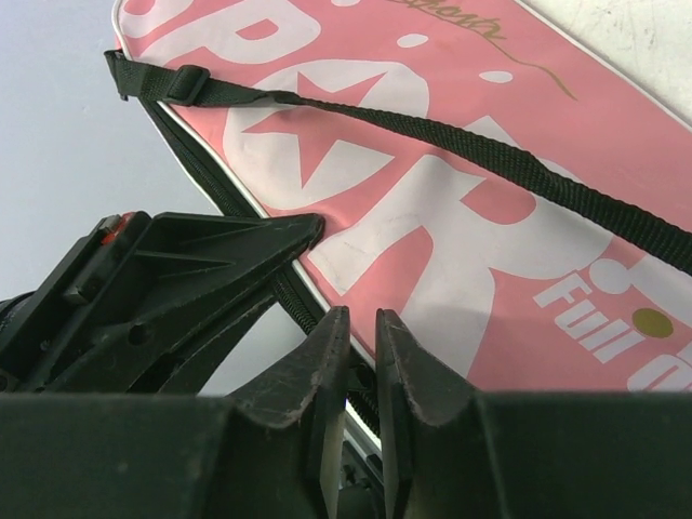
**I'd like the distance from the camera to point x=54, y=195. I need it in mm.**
616 millimetres

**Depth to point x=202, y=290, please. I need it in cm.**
19.2 centimetres

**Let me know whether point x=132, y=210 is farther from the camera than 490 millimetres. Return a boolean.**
true

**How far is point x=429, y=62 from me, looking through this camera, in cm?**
26.7 centimetres

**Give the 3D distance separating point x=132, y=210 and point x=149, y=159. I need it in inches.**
2.9 inches

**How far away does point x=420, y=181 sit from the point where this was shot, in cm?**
19.7 centimetres

